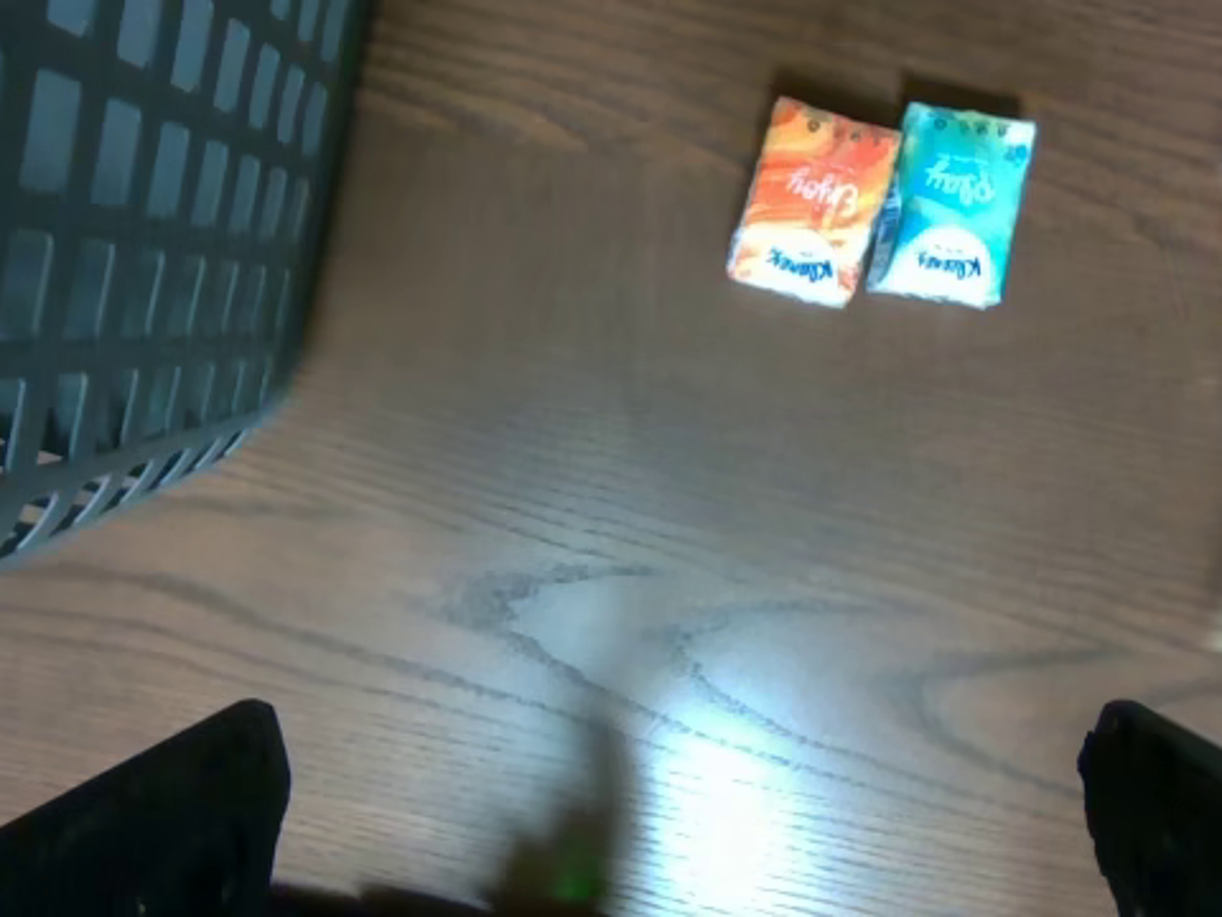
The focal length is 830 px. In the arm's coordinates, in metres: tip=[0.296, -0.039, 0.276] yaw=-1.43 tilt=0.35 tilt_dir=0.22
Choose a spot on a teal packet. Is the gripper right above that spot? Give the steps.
Teal packet: pixel (950, 212)
Going straight down, the gripper lands at: (691, 467)
Offset right in the picture ≈ 0.101 m
Offset up in the picture ≈ 0.108 m
Picture right, in the arm's axes = (cos(yaw), sin(yaw)) = (cos(-1.43), sin(-1.43)) = (0.140, -0.990)
Picture up, in the arm's axes = (-sin(yaw), cos(yaw)) = (0.990, 0.140)
Move = offset right × picture right + offset up × picture up = 0.101 × (0.140, -0.990) + 0.108 × (0.990, 0.140) = (0.121, -0.085) m
New position = tip + move = (0.296, -0.039) + (0.121, -0.085) = (0.417, -0.124) m
Length of the move = √(0.121² + (-0.085)²) = 0.148 m
Lined up (within 0.02 m)? 0.148 ≥ 0.02, so no
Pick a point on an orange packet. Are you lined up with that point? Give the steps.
Orange packet: pixel (826, 166)
Going straight down, the gripper lands at: (691, 467)
Offset right in the picture ≈ 0.052 m
Offset up in the picture ≈ 0.126 m
Picture right, in the arm's axes = (cos(yaw), sin(yaw)) = (cos(-1.43), sin(-1.43)) = (0.140, -0.990)
Picture up, in the arm's axes = (-sin(yaw), cos(yaw)) = (0.990, 0.140)
Move = offset right × picture right + offset up × picture up = 0.052 × (0.140, -0.990) + 0.126 × (0.990, 0.140) = (0.132, -0.034) m
New position = tip + move = (0.296, -0.039) + (0.132, -0.034) = (0.428, -0.073) m
Length of the move = √(0.132² + (-0.034)²) = 0.136 m
Lined up (within 0.02 m)? 0.136 ≥ 0.02, so no
